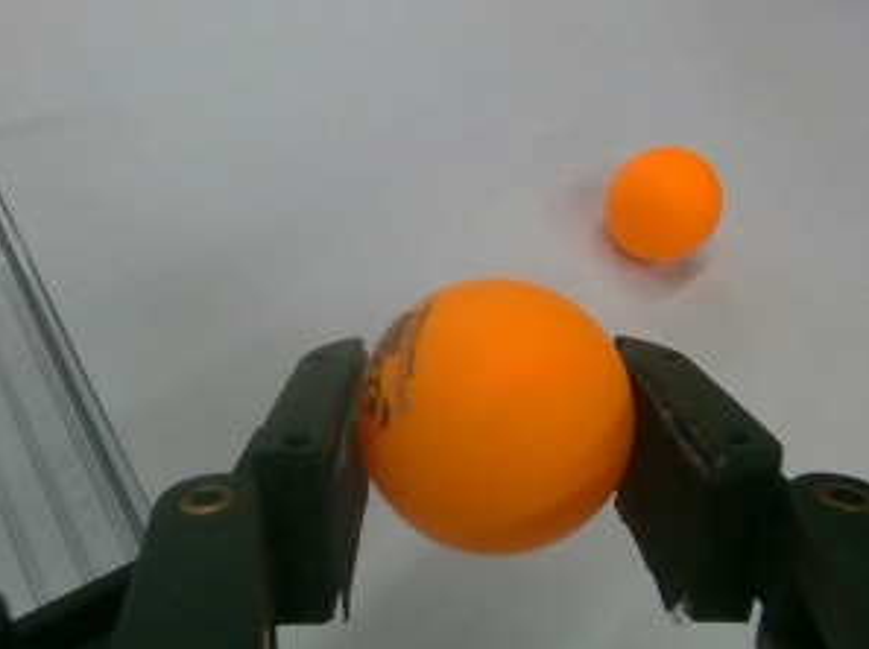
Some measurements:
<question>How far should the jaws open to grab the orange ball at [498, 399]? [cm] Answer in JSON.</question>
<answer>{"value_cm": 3.6}</answer>
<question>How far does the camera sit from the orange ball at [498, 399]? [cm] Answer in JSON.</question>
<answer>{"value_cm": 7.6}</answer>
